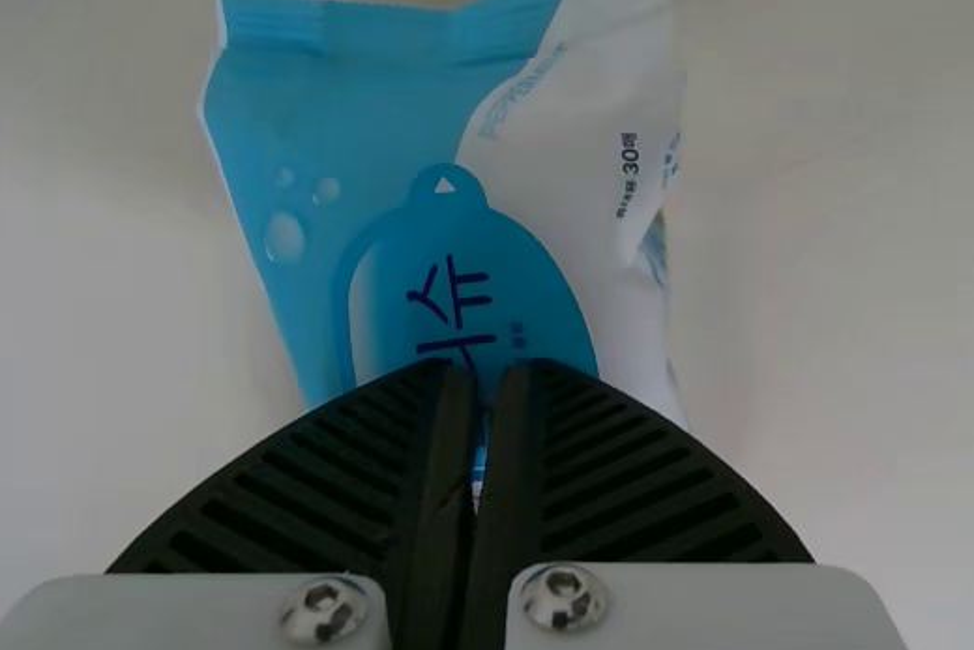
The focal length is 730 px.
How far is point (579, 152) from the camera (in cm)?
11.9
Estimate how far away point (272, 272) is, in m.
0.120
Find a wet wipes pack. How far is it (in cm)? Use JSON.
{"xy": [448, 177], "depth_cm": 11.9}
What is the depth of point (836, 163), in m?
0.167
